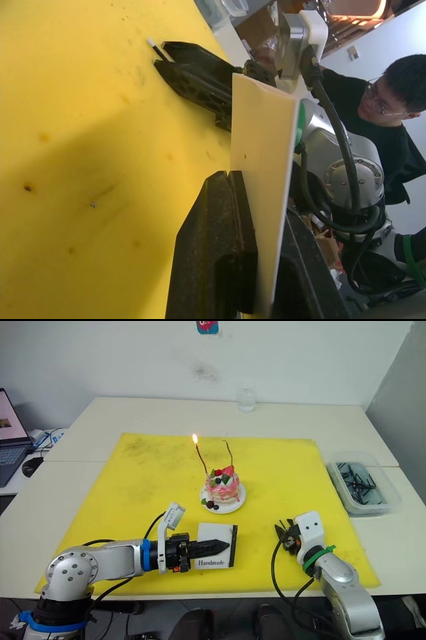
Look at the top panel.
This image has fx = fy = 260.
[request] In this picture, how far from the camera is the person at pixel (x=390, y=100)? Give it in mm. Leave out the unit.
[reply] 904
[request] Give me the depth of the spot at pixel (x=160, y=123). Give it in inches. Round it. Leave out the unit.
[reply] 7
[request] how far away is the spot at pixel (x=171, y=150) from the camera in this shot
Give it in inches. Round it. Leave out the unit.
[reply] 7
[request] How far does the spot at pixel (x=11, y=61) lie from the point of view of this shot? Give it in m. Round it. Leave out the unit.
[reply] 0.11
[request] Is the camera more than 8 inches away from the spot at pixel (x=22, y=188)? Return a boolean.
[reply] False
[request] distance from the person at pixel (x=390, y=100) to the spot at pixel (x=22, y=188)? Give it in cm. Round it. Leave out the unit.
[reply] 108
